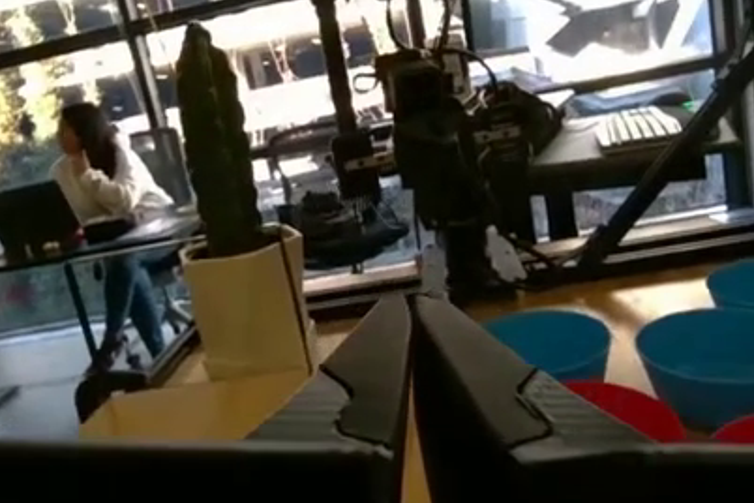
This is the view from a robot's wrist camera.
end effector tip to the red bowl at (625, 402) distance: 14 in
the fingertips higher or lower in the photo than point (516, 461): higher
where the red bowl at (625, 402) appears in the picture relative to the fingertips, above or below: below
